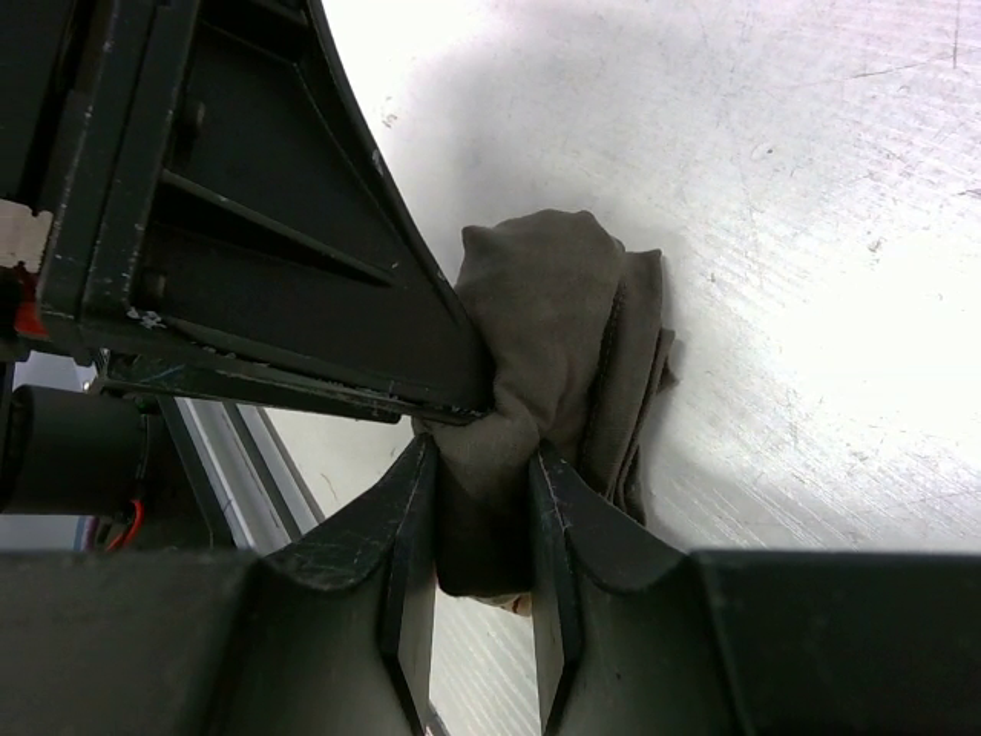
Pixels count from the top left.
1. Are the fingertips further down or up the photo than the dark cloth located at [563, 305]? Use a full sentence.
In the photo, the fingertips appear further down.
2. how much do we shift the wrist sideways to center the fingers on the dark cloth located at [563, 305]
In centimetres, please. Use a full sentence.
The lateral move that lines the hand up with the dark cloth located at [563, 305] is 2.1 cm right.
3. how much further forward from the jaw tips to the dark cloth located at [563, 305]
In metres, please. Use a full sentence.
The gripper's remaining advance to be level with the dark cloth located at [563, 305] is 0.022 m.
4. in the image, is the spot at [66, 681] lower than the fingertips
Yes.
